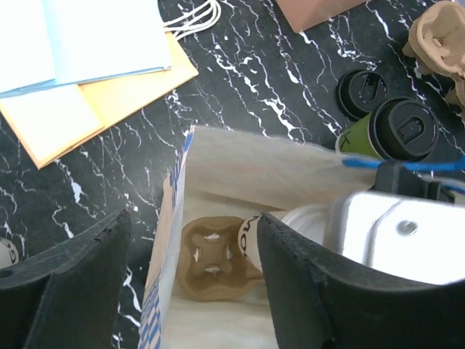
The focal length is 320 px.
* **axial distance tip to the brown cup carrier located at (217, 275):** 93 mm
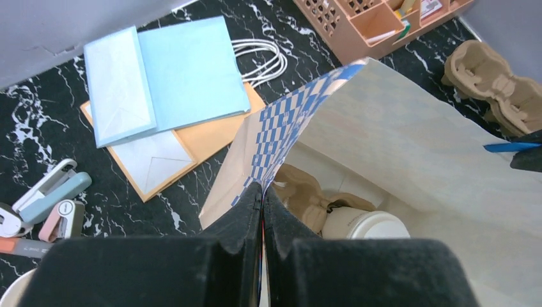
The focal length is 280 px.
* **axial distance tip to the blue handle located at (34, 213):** 111 mm
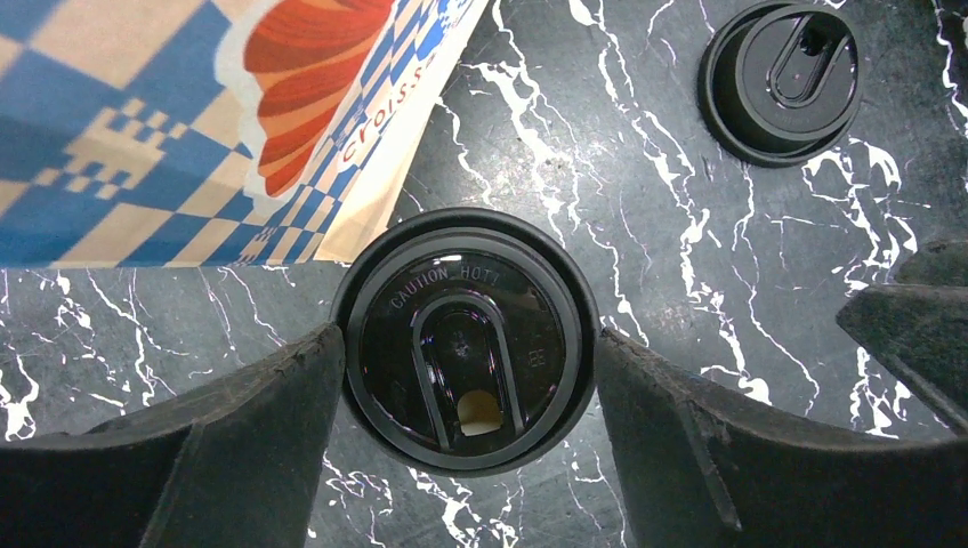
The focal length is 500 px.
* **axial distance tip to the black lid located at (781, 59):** 167 mm
